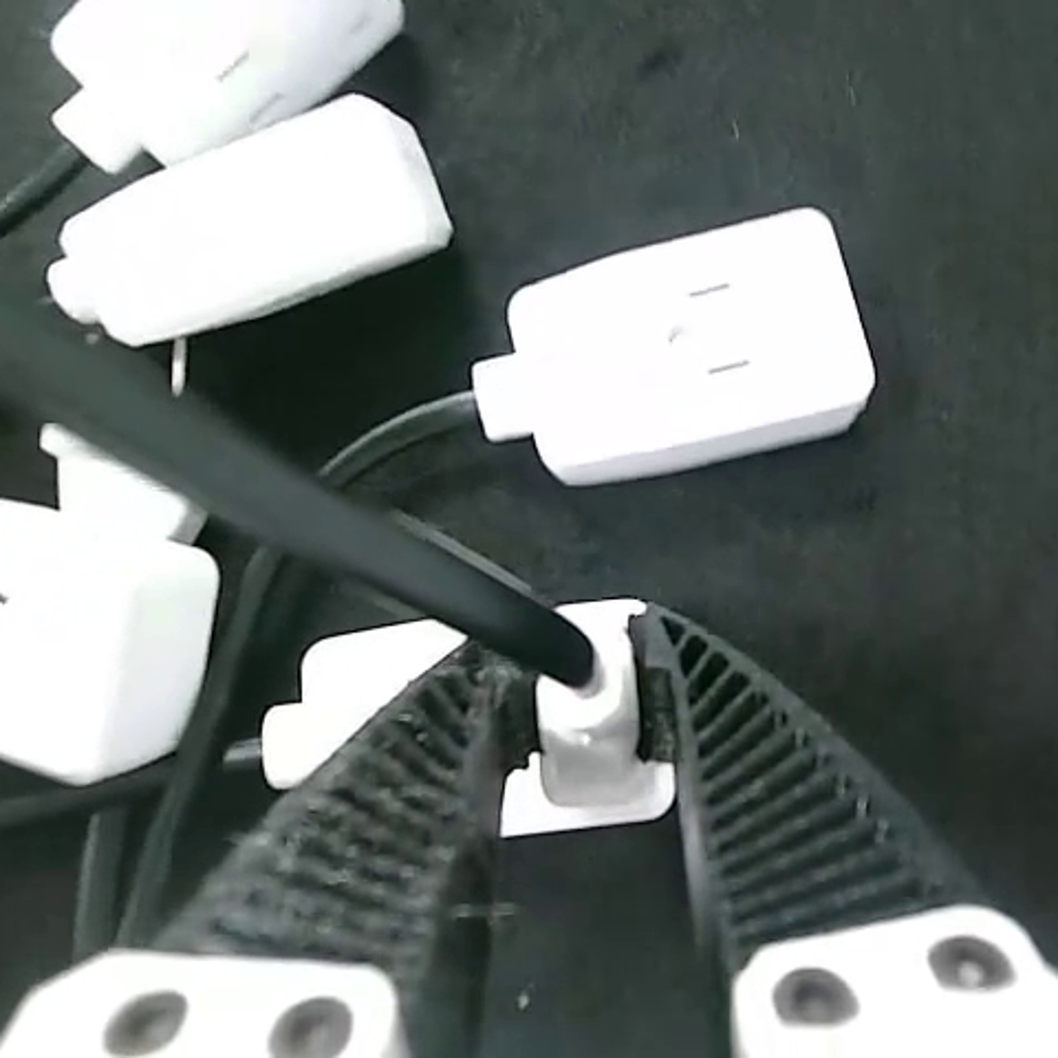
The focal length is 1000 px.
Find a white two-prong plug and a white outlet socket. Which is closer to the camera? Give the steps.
White two-prong plug: at (587, 748), depth ≈ 12.0 cm
White outlet socket: at (684, 344), depth ≈ 14.1 cm
Compare the depths: 12.0 < 14.1
Closer: white two-prong plug
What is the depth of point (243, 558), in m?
0.15
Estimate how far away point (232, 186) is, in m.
0.14
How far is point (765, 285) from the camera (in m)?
0.14
